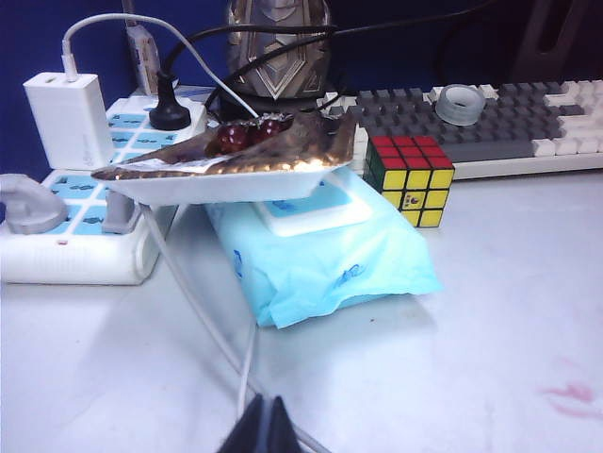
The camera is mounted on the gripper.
Distance from the claw tips to the power strip at 73,254 is estimated at 225mm.
The side-to-side move that centers the gripper on the colour cube at 409,170 is 81mm right.
Distance from the claw tips to the light-blue tissue pack at 300,277 is estimated at 151mm.
Projected onto the approach axis, the distance from the fingertips to the colour cube at 409,170 comes to 234mm.
